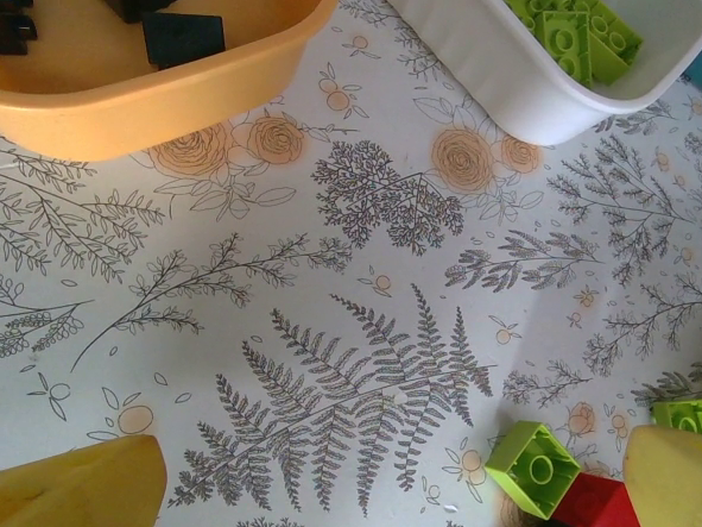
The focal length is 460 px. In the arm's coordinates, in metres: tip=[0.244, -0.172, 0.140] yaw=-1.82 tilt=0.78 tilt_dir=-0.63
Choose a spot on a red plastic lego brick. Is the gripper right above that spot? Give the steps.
Red plastic lego brick: at (595, 507)
Going straight down, the gripper lands at: (295, 430)
Gap right in the picture ≈ 0.140 m
Gap up in the picture ≈ -0.039 m
Picture right, in the arm's axes = (cos(yaw), sin(yaw)) = (cos(-1.82), sin(-1.82)) = (-0.247, -0.969)
Picture up, in the arm's axes = (-sin(yaw), cos(yaw)) = (0.969, -0.247)
Move = gap right · picture right + gap up · picture up = 0.140 · (-0.247, -0.969) + (-0.039) · (0.969, -0.247) = (-0.072, -0.126) m
Target = tip + move = (0.244, -0.172) + (-0.072, -0.126) = (0.172, -0.298) m
Length of the move = √((-0.072)² + (-0.126)²) = 0.145 m
Lined up (within 0.02 m)? 0.145 ≥ 0.02, so no
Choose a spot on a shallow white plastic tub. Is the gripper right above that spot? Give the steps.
Shallow white plastic tub: at (476, 35)
Going straight down, the gripper lands at: (295, 430)
Gap right in the picture ≈ 0.078 m
Gap up in the picture ≈ 0.192 m
Picture right, in the arm's axes = (cos(yaw), sin(yaw)) = (cos(-1.82), sin(-1.82)) = (-0.247, -0.969)
Picture up, in the arm's axes = (-sin(yaw), cos(yaw)) = (0.969, -0.247)
Move = gap right · picture right + gap up · picture up = 0.078 · (-0.247, -0.969) + 0.192 · (0.969, -0.247) = (0.167, -0.123) m
Target = tip + move = (0.244, -0.172) + (0.167, -0.123) = (0.411, -0.295) m
Length of the move = √(0.167² + (-0.123)²) = 0.207 m
Lined up (within 0.02 m)? 0.207 ≥ 0.02, so no
